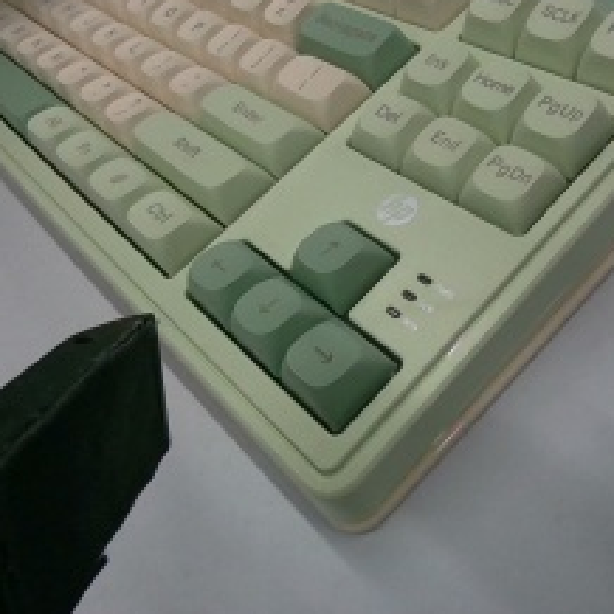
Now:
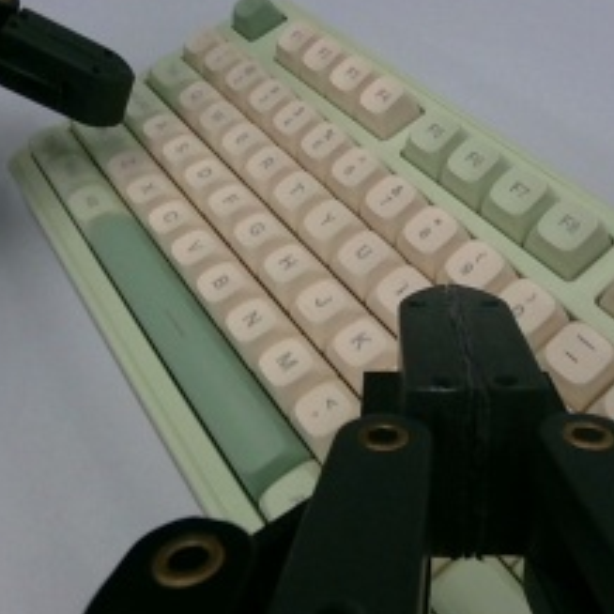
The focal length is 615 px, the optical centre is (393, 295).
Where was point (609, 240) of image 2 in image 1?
out of view
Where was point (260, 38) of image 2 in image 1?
out of view
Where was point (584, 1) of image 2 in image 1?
out of view
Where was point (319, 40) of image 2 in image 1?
out of view
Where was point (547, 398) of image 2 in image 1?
on the gripper
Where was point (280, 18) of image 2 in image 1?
out of view
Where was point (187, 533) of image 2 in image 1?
on the gripper
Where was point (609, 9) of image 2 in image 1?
out of view
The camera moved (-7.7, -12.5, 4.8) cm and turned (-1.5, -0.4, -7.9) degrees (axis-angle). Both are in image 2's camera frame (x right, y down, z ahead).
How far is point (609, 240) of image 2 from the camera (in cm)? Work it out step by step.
In image 1: out of view, so can't triangulate
Depth ≈ 17.6 cm
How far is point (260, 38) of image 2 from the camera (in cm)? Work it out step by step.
In image 1: out of view, so can't triangulate
Depth ≈ 26.9 cm
